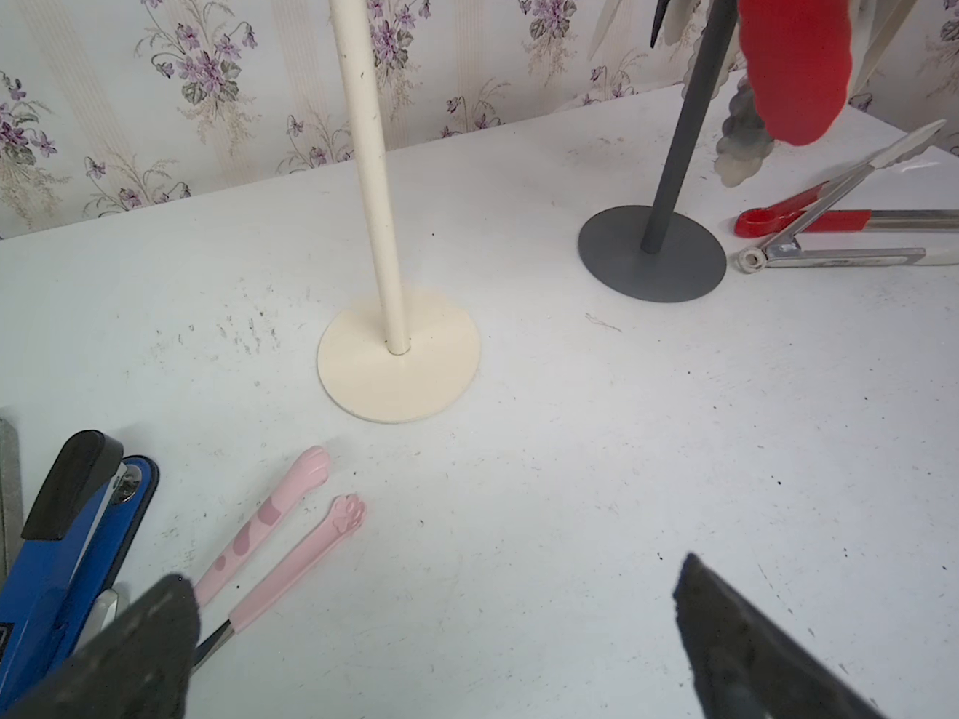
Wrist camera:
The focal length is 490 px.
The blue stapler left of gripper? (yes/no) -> yes
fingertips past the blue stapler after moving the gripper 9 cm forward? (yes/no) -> no
